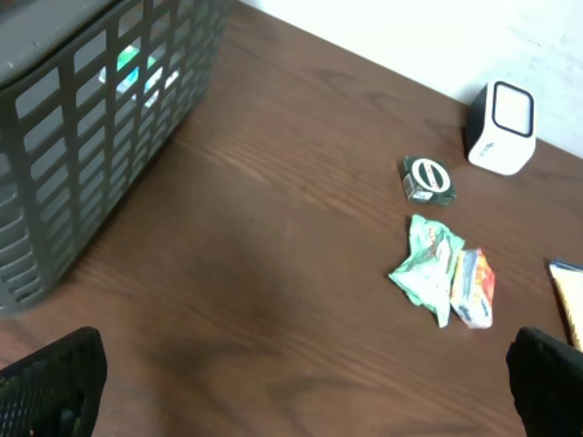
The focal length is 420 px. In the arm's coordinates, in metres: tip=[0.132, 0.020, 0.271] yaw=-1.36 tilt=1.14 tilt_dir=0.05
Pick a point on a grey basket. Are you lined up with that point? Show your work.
Grey basket: pixel (35, 114)
Spot straight below the gripper: below the picture
Gap right in the picture ≈ -0.102 m
Gap up in the picture ≈ 0.107 m
Picture right, in the arm's axes = (cos(yaw), sin(yaw)) = (cos(-1.36), sin(-1.36)) = (0.209, -0.978)
Picture up, in the arm's axes = (-sin(yaw), cos(yaw)) = (0.978, 0.209)
Move = gap right · picture right + gap up · picture up = -0.102 · (0.209, -0.978) + 0.107 · (0.978, 0.209) = (0.083, 0.122) m
Target = tip + move = (0.132, 0.020) + (0.083, 0.122) = (0.215, 0.142) m
Length of the move = √(0.083² + 0.122²) = 0.148 m
Lined up (within 0.02 m)? 0.148 ≥ 0.02, so no
